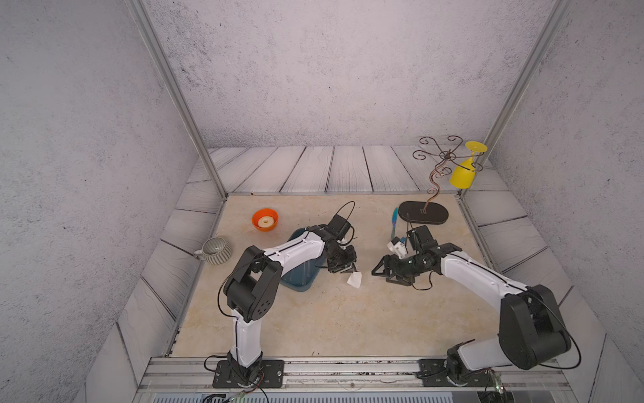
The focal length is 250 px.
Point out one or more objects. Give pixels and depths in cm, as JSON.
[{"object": "aluminium front rail", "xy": [352, 375], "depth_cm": 75.6}, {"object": "yellow plastic goblet", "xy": [463, 176], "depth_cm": 98.8}, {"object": "cream ring donut", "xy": [264, 221], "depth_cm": 107.6}, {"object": "black metal scroll stand", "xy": [429, 213], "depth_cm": 112.9}, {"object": "grey striped ceramic mug", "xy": [210, 252], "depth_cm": 100.8}]
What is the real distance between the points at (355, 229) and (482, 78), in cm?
71.5
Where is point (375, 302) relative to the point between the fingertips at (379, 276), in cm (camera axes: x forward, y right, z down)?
4.5, -0.5, 10.2
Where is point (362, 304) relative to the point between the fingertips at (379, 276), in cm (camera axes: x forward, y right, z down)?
3.9, -5.1, 10.6
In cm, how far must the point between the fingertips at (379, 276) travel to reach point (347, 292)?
14.0
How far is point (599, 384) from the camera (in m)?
0.648
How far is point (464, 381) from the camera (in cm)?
67.8
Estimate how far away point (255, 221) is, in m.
1.072
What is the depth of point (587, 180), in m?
0.668
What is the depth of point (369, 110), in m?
0.967
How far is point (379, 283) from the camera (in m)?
0.939
